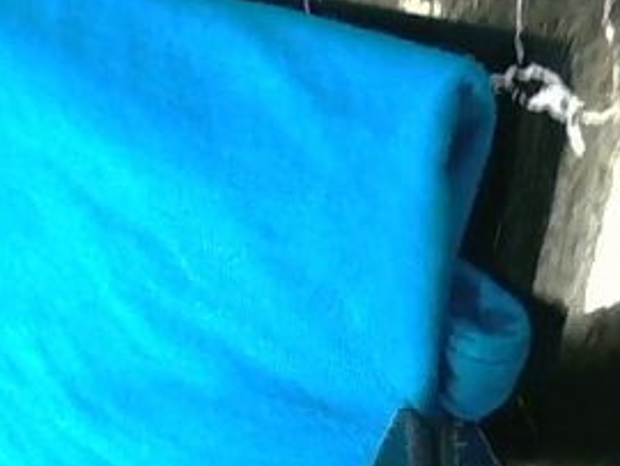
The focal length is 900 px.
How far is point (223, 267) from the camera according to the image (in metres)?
0.146

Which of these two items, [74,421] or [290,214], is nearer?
[290,214]

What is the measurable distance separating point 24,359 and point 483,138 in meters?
0.114

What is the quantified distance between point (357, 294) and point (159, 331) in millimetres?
45

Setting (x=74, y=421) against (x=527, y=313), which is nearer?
(x=527, y=313)

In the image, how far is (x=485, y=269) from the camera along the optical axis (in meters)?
0.136

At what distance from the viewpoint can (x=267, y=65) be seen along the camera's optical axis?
5.19 inches

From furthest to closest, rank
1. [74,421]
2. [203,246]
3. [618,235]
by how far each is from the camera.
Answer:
[74,421] → [203,246] → [618,235]

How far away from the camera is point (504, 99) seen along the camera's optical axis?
0.126m

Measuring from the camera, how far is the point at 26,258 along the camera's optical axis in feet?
0.596

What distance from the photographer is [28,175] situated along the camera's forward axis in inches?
6.80

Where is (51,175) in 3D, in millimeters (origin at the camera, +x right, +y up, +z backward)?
(-45, 10, -168)

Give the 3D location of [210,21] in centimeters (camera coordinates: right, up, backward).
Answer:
(-1.4, 3.1, -14.0)

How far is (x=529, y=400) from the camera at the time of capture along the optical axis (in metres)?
0.136

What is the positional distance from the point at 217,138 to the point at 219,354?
3.7cm

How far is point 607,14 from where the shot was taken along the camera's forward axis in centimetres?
11.2

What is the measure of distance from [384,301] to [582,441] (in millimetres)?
38

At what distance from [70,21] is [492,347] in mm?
89

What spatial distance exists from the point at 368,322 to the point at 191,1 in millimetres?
56

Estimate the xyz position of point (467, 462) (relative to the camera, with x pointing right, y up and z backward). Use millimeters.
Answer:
(20, -29, -112)

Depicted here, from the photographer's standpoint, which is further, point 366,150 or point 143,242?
point 143,242

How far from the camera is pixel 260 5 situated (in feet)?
0.462

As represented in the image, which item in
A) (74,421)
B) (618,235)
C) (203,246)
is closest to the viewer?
(618,235)
